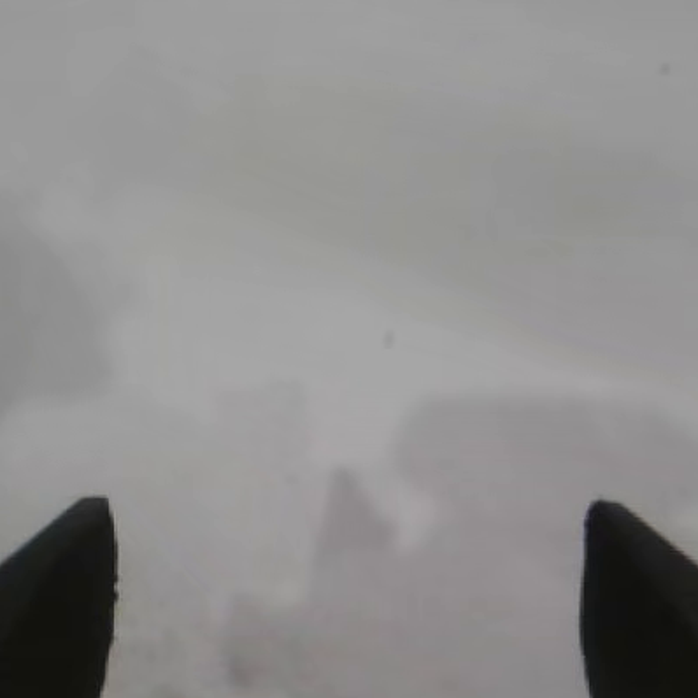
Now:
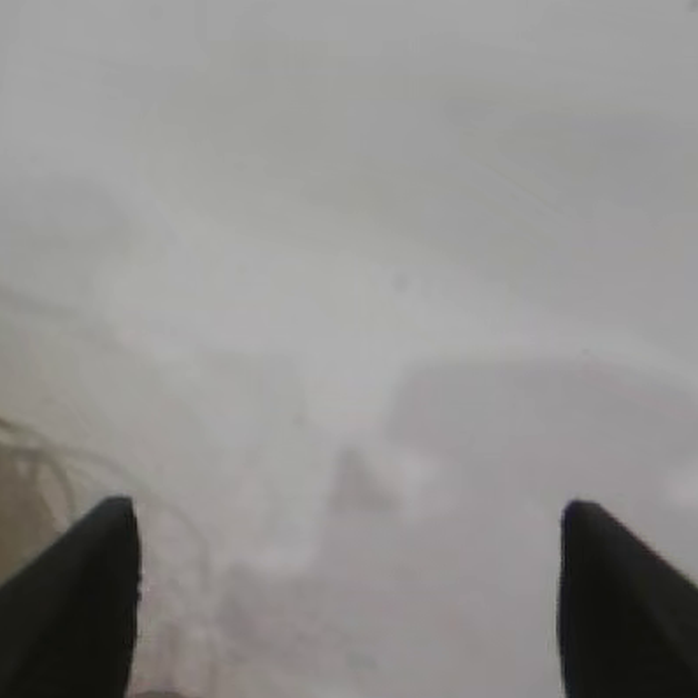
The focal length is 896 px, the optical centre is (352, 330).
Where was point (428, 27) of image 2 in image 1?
[411, 97]
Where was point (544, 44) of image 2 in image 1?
[522, 112]
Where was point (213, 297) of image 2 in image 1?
[207, 360]
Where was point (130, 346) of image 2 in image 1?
[127, 410]
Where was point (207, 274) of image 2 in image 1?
[202, 338]
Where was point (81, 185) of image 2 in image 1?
[79, 253]
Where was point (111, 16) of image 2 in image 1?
[107, 92]
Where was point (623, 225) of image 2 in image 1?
[603, 284]
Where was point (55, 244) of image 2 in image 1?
[53, 312]
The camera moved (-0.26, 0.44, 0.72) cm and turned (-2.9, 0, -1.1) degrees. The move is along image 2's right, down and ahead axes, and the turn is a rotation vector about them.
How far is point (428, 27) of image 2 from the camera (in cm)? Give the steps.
Same point in image 1: (411, 97)
Lens distortion: small
Without the rotation = (411, 97) rotated by (2.9, 0, 1.1) degrees = (417, 49)
Shift in y = 49 − 27 = 22 px
Pixels from centre = 49 − 330 = -281 px
Depth = (focal length × move down − pixels from centre × move ahead) / shift = (896 × 0.44 − (-281) × 0.72) / 22 = (394.24 − (-202.32)) / 22 = 596.56 / 22 = 27.1 cm
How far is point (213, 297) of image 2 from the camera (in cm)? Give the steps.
Same point in image 1: (207, 360)
Lens distortion: small
Without the rotation = (207, 360) rotated by (2.9, 0, 1.1) degrees = (207, 312)
Shift in y = 312 − 297 = 15 px
Pixels from centre = 312 − 330 = -18 px
Depth = (focal length × move down − pixels from centre × move ahead) / shift = (896 × 0.44 − (-18) × 0.72) / 15 = (394.24 − (-12.96)) / 15 = 407.2 / 15 = 27.1 cm
